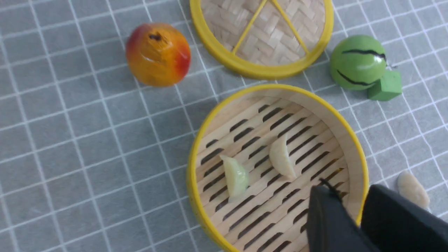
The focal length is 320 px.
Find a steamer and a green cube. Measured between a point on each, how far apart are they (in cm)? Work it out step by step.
Steamer: pixel (191, 168), depth ≈ 34.6 cm
Green cube: pixel (385, 85), depth ≈ 44.8 cm
Difference across the image ≈ 28.2 cm
Depth difference = 44.8 - 34.6 = 10.2 cm
Distance = √(difference across the image² + depth difference²) = √(28.2² + 10.2²) = 30.0 cm
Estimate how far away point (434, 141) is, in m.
0.502
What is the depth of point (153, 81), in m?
0.379
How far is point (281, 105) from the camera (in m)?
0.422
